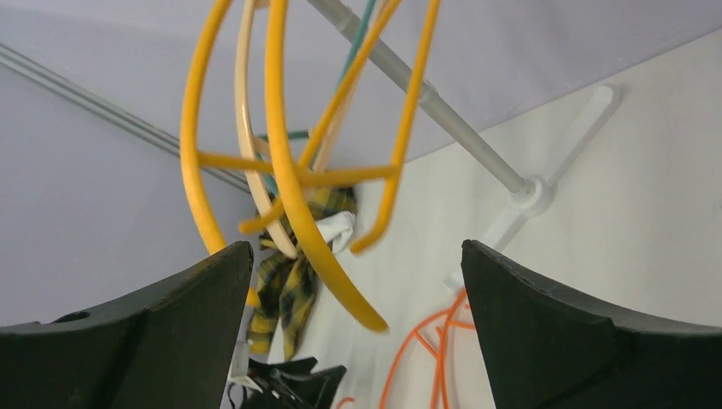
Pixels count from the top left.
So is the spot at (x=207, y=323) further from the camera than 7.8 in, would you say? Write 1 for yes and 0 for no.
0
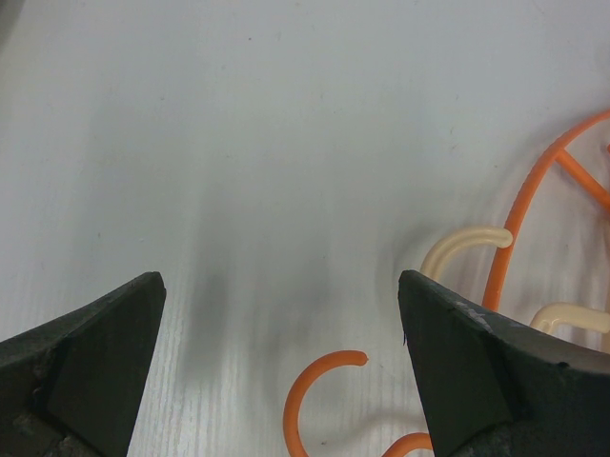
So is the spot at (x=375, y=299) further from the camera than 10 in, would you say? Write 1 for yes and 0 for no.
0
